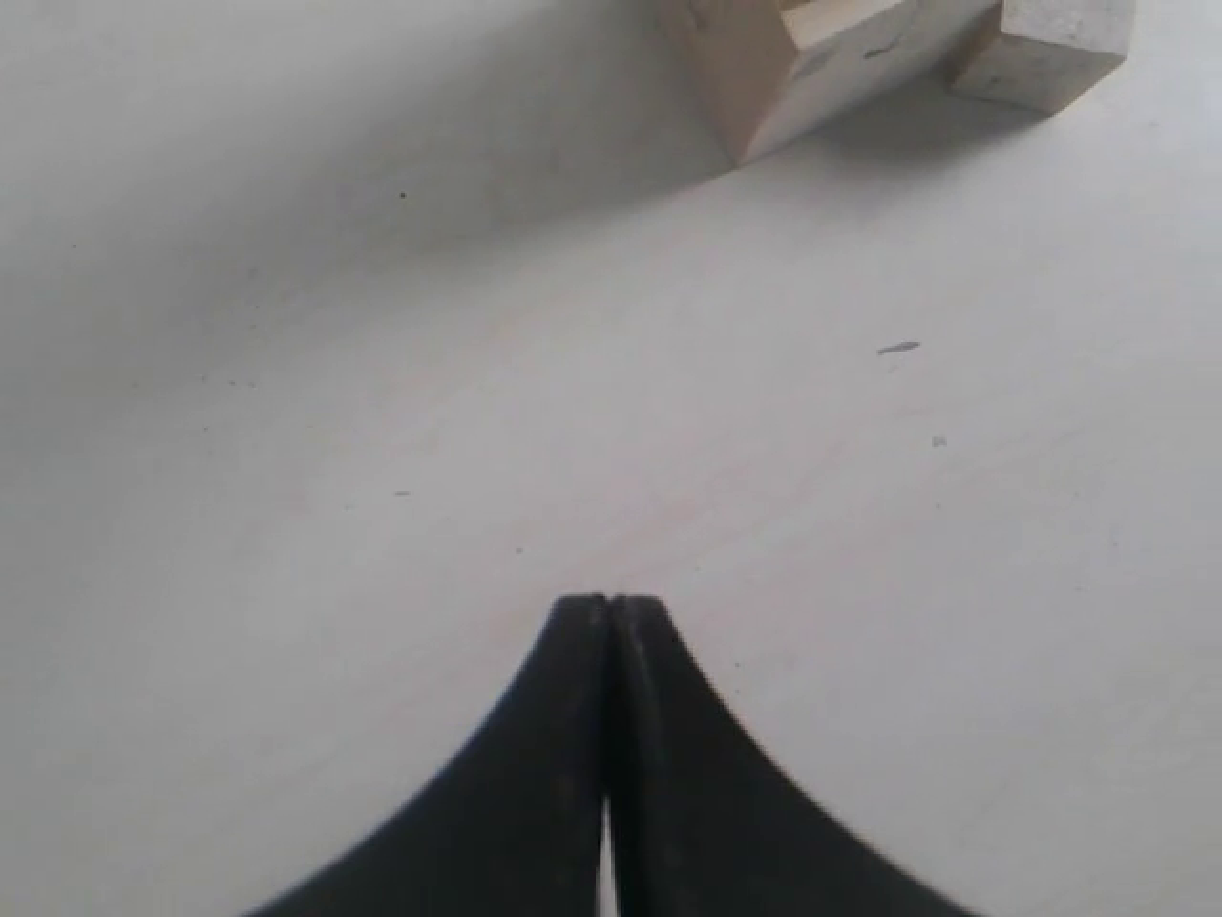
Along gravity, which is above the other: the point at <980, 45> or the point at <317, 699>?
The point at <980, 45>.
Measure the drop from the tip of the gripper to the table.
Around 17.2 cm.
